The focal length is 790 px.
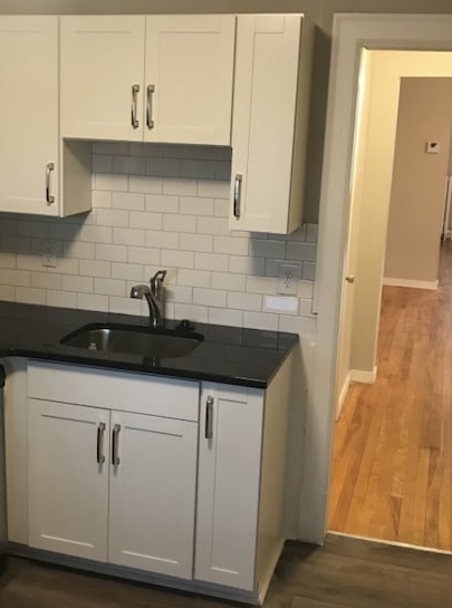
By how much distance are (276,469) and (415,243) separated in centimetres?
630

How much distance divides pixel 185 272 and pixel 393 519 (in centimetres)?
157

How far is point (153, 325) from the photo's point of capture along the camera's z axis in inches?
136

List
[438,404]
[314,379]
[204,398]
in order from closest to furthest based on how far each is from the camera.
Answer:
[204,398], [314,379], [438,404]

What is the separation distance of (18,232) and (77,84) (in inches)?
33.9

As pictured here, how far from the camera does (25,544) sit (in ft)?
10.7

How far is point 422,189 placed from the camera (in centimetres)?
860

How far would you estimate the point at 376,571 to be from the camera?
3.39 metres

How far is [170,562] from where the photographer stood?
3.08 meters

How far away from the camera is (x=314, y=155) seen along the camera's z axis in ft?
10.7

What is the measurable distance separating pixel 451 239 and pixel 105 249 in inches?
394

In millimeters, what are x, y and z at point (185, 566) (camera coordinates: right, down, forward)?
(-156, 1011, 3070)

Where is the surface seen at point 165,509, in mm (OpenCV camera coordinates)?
(-232, 788, 3049)

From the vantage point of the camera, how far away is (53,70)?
3131 millimetres

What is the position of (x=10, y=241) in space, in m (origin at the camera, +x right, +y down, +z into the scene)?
(-1.01, -0.29, 3.69)

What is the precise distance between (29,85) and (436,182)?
614 cm

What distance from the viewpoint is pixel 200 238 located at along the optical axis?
135 inches

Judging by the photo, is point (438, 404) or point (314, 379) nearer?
point (314, 379)

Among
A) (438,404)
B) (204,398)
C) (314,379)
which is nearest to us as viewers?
(204,398)

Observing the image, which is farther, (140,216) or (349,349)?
(349,349)

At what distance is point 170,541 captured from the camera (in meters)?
3.07

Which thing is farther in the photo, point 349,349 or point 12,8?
point 349,349

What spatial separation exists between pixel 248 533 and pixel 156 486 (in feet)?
1.27
